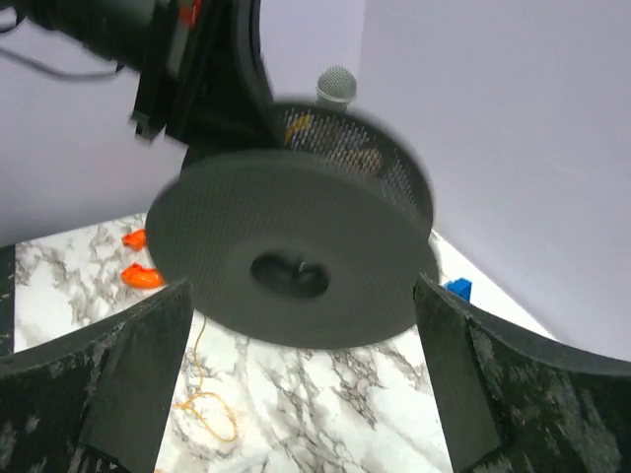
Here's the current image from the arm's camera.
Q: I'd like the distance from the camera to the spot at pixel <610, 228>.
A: 490 millimetres.
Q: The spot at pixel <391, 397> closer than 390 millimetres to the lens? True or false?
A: False.
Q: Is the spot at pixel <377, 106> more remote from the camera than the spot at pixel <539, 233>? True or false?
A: True.
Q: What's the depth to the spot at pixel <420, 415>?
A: 488 millimetres.
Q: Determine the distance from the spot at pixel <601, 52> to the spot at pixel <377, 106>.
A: 442 millimetres.
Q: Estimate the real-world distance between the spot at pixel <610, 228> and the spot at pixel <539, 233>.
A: 98 millimetres.
